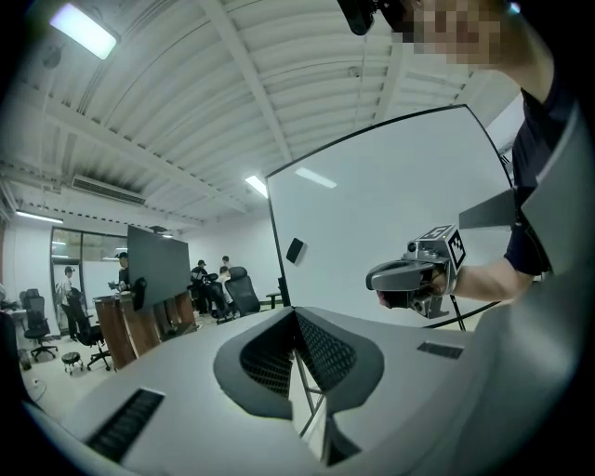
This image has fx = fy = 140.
Prompt: Can you tell how far pixel (x=232, y=285) is from the camera? A rough figure will do.
Response: Depth: 1.6 m.

Prompt: Which one is more distant from the lens: pixel (x=256, y=152) or pixel (x=265, y=170)?
Response: My answer is pixel (x=265, y=170).

Prompt: If I'm looking through this camera, how far away is pixel (x=284, y=229)? A rough figure will do.
Response: Around 0.7 m.

